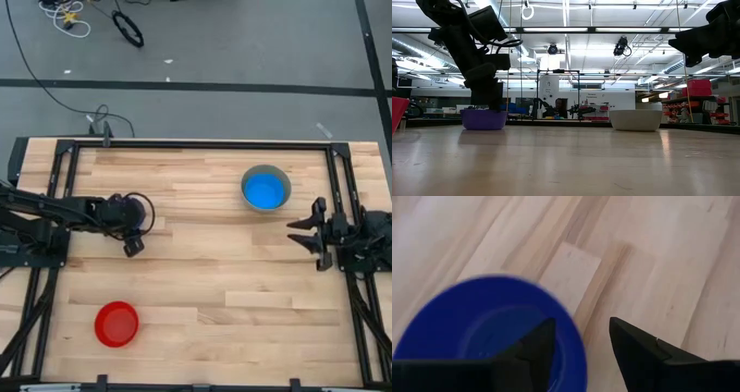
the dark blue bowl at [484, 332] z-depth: 5.9 in.
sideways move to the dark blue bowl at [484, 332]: 3.2 in left.
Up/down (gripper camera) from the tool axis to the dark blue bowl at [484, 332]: Down.
